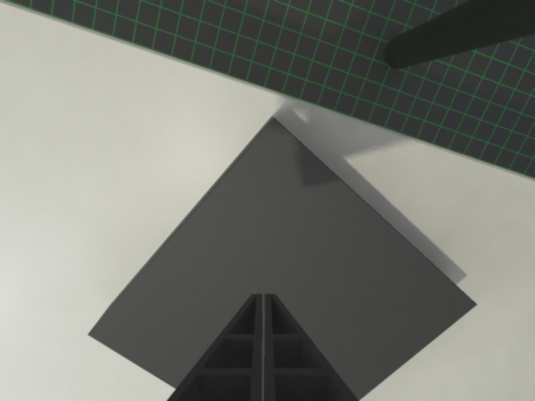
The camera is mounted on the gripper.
- What three-part shift, in the hand's frame, reaches pixel (179, 159)? In mm, please. Roughly is fine.
= 65 to the left, 36 up, 150 forward
- What three-part shift, in the hand's frame, reaches pixel (211, 134)? In mm, please. Roughly is fine.
= 39 to the left, 55 up, 149 forward
- Fingertips to the box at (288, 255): how far? In mm, please. Roughly is fine. Digits only.
= 122
